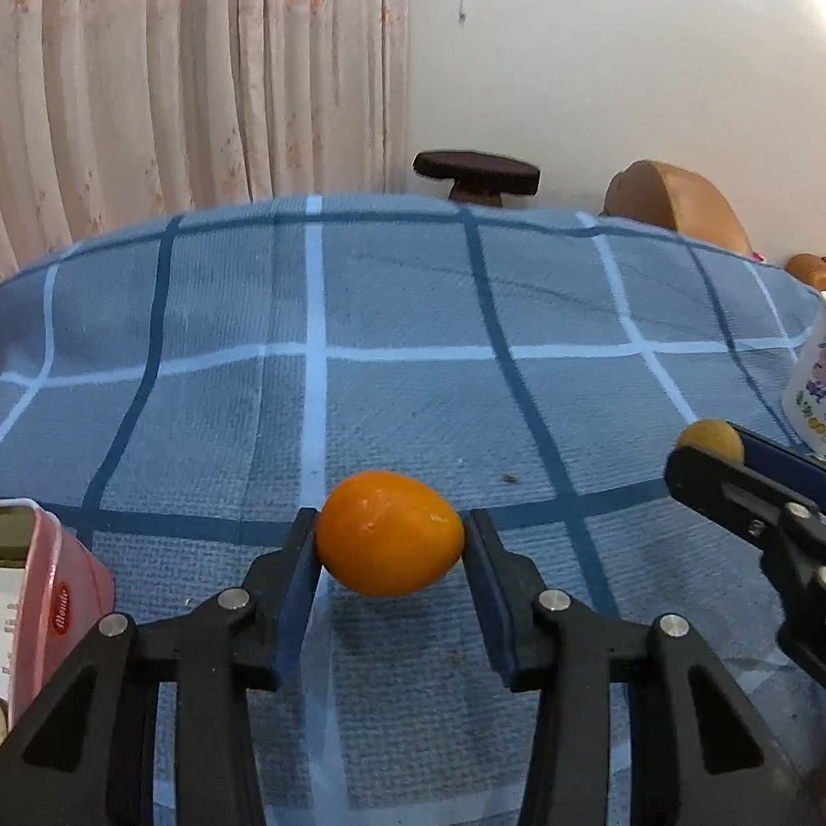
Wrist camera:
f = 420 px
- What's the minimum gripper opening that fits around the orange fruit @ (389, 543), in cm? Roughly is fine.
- 4 cm, roughly.
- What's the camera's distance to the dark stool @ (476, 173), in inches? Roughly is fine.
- Its depth is about 64 in.
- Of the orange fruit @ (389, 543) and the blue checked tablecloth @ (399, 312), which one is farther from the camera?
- It's the blue checked tablecloth.
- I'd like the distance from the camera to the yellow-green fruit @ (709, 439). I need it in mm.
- I'd say 106 mm.
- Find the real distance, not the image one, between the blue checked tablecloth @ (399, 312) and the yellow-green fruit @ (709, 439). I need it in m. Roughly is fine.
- approx 0.18 m
